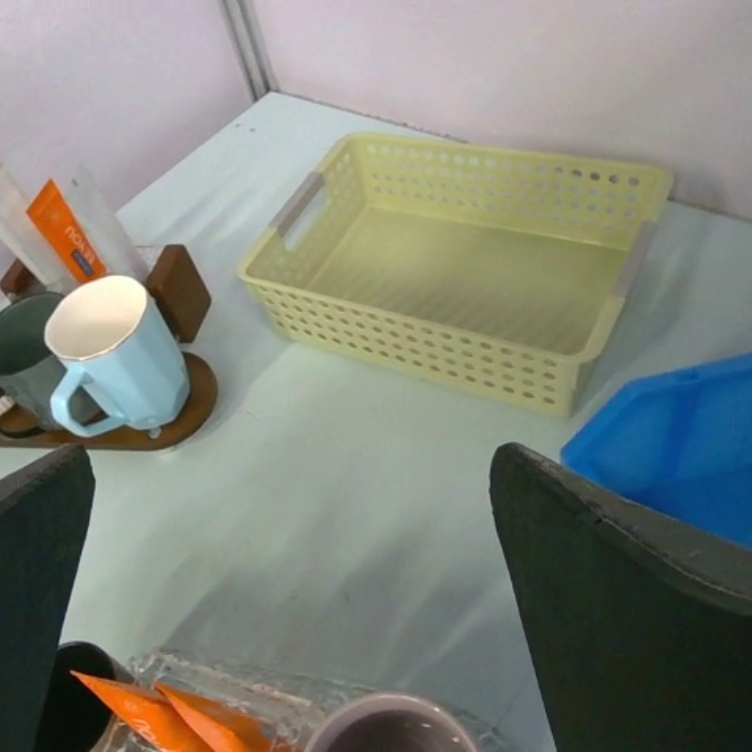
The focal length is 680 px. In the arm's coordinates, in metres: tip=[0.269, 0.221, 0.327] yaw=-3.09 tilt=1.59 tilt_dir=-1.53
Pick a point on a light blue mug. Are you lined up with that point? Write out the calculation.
Light blue mug: at (107, 332)
Where the gripper would land if lowered vertically: (433, 720)
Gap right in the image ≈ -0.198 m
Gap up in the image ≈ 0.270 m
Image right, in the arm's axes = (cos(yaw), sin(yaw)) = (cos(-3.09), sin(-3.09)) = (-0.999, -0.052)
Image up, in the arm's axes = (-sin(yaw), cos(yaw)) = (0.052, -0.999)
Move = gap right * image right + gap up * image up = -0.198 * (-0.999, -0.052) + 0.270 * (0.052, -0.999) = (0.212, -0.259) m
Target = tip + move = (0.269, 0.221) + (0.212, -0.259) = (0.481, -0.038) m
Length of the move = sqrt(0.212^2 + (-0.259)^2) = 0.335 m
Lined up (within 0.02 m)? 0.335 >= 0.02, so no
